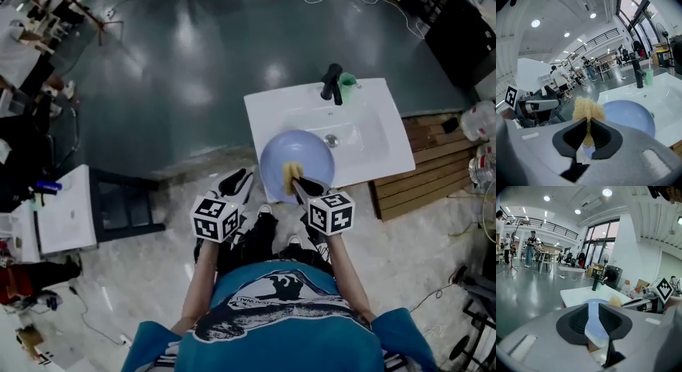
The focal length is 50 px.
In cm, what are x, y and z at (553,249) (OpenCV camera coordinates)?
(-320.1, -264.1, 411.2)

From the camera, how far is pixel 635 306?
0.121 metres

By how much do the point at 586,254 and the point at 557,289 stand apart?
383.3 cm

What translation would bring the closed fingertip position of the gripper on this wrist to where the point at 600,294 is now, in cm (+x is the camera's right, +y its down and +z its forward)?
(9.6, 10.2, 39.7)

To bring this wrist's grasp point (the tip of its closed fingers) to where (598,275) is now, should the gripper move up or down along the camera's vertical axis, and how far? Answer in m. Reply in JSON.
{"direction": "up", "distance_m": 0.079}

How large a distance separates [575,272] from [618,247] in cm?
262.1

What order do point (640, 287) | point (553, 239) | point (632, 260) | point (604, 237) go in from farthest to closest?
point (553, 239), point (604, 237), point (632, 260), point (640, 287)

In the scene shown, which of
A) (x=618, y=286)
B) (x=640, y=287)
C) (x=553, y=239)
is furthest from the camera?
(x=553, y=239)

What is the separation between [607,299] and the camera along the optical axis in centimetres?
46.2

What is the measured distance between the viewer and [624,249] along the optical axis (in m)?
2.096

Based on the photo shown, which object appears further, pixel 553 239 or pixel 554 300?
pixel 553 239

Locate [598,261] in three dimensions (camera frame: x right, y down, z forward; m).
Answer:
(0.654, -1.148, 3.490)

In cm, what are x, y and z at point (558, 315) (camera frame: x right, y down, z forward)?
(-4.2, 5.0, 6.2)

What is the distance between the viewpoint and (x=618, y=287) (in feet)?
7.891

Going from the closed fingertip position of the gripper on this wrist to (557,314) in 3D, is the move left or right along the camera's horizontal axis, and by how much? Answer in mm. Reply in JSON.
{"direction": "left", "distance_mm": 61}

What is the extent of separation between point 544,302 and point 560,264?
10.813ft

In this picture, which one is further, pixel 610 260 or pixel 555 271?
pixel 610 260

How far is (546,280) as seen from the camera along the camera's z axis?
1.353m

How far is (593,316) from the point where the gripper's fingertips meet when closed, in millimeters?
196

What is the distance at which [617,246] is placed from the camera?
7.677 feet

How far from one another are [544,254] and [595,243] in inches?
136.54

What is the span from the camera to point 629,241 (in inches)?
73.43

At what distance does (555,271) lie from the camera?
2150mm

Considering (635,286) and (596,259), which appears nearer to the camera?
(635,286)

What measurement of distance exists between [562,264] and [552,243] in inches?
96.53

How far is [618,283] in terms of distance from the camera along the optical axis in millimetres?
2406

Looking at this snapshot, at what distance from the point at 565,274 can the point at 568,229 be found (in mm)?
4790
